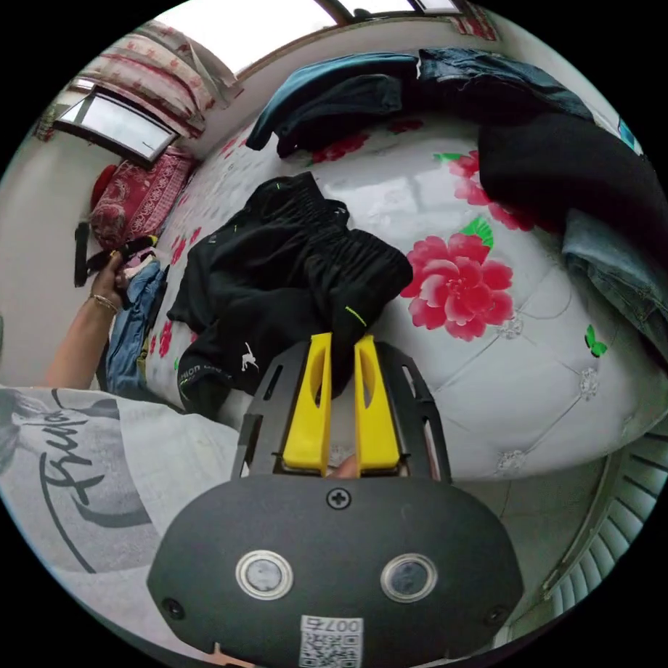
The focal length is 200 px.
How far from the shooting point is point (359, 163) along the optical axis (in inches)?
11.07

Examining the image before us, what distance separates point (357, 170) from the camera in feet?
0.915

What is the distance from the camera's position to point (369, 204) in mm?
250

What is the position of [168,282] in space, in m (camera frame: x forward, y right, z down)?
(0.595, -0.609, -0.195)

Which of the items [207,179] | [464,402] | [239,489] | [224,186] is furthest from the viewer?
[207,179]

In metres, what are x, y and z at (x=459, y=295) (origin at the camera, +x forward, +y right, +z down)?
(0.175, 0.121, -0.038)

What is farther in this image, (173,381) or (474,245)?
(173,381)

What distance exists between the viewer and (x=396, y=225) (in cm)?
22.5

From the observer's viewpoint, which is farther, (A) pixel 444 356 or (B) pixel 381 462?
(A) pixel 444 356

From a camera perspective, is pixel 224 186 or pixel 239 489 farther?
pixel 224 186

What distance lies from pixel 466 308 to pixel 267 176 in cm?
53.4

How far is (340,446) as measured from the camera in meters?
0.193

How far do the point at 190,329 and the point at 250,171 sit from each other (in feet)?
1.645

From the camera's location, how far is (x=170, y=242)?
752 mm

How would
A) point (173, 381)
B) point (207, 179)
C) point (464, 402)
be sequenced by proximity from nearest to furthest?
point (464, 402)
point (173, 381)
point (207, 179)

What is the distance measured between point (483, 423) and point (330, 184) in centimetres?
39.3

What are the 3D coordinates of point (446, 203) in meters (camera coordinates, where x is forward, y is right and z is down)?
(0.200, 0.138, -0.160)

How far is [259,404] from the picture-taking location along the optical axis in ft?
0.253

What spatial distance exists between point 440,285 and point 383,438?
173mm

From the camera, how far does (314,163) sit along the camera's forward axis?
0.340 meters

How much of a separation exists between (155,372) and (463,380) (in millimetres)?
750

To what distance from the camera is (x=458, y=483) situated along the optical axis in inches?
5.22

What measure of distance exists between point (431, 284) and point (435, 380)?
95 mm
